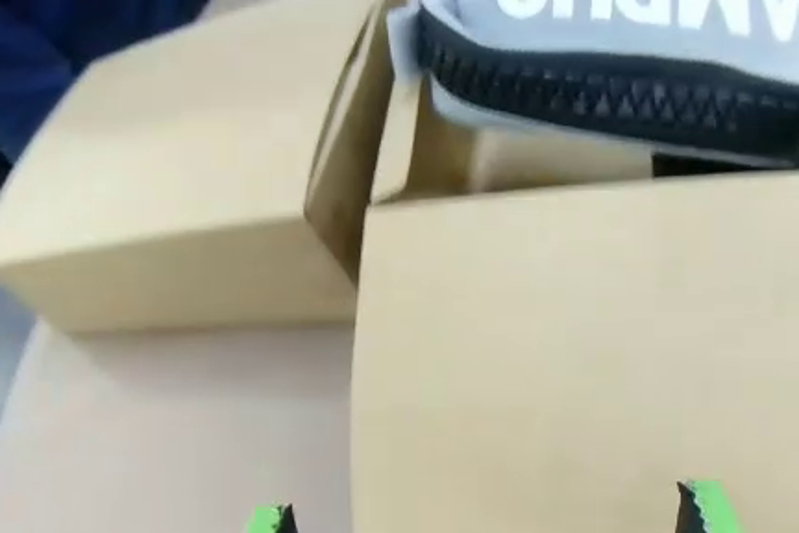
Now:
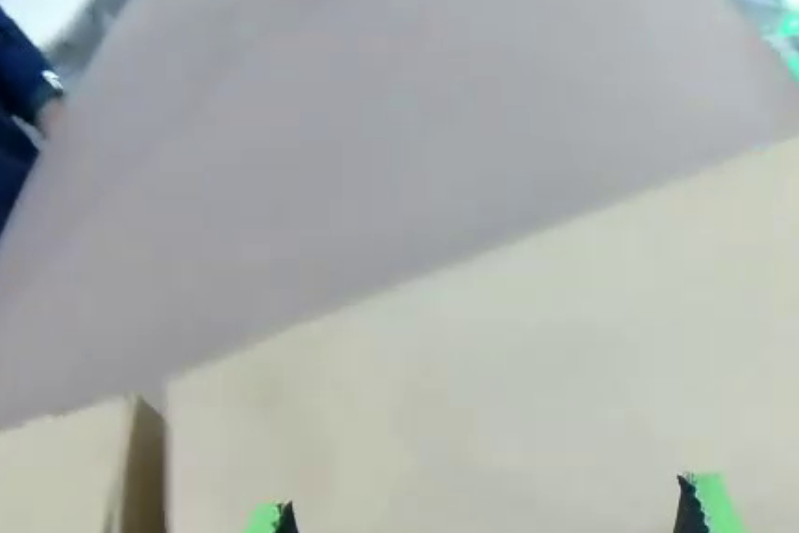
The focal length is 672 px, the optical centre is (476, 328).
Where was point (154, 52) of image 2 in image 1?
out of view
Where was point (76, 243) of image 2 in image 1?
out of view
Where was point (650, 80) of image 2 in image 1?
out of view
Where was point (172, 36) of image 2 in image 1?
out of view
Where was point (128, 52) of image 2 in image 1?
out of view
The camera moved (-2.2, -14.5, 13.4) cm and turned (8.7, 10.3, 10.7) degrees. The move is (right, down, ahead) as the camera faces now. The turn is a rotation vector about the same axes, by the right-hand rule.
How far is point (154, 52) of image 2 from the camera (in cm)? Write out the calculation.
In image 1: out of view, so can't triangulate
Depth by eye: about 56.9 cm
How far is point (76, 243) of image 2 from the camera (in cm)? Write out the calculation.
In image 1: out of view, so can't triangulate
Depth by eye: about 41.1 cm
